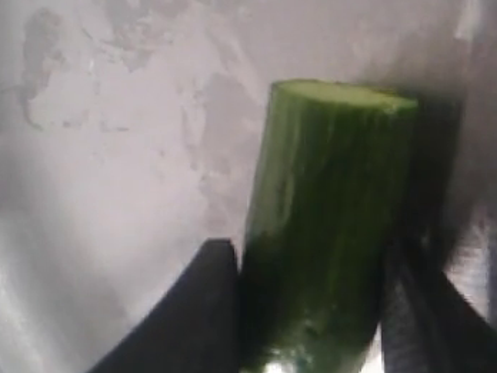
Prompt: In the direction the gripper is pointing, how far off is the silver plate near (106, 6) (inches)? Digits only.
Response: 1.9

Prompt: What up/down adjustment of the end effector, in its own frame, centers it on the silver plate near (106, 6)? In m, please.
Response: 0.038 up

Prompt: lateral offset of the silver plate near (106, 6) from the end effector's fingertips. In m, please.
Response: 0.044 to the left

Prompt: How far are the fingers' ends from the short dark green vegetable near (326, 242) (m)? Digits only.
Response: 0.016

